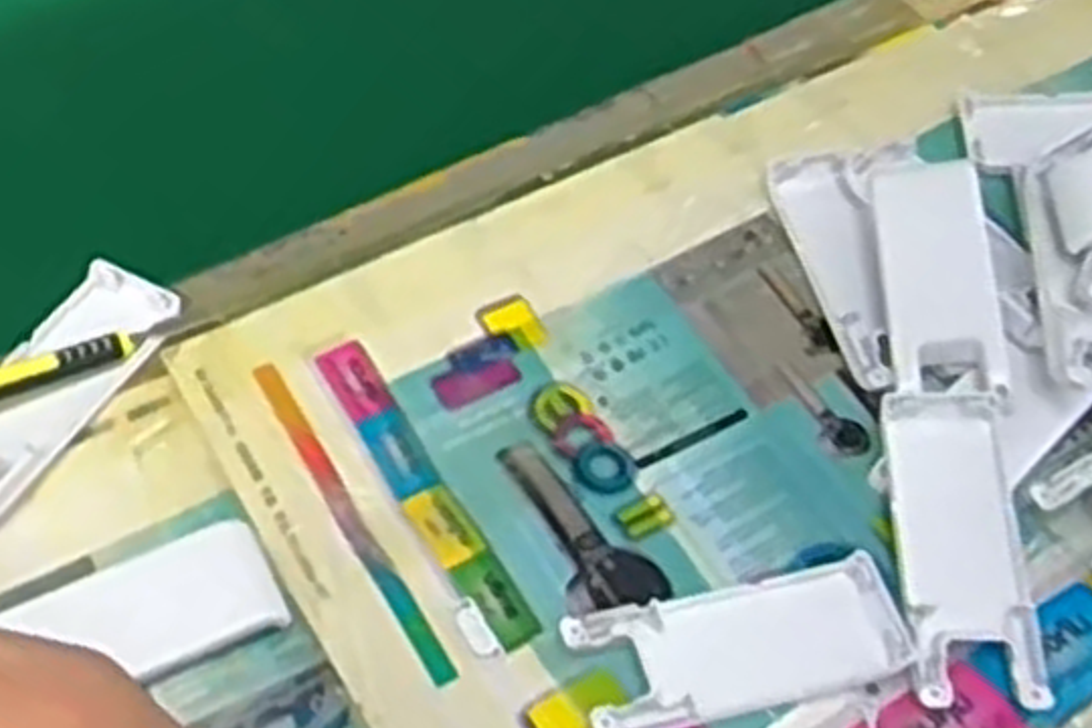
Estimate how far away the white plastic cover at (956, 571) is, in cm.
45.2
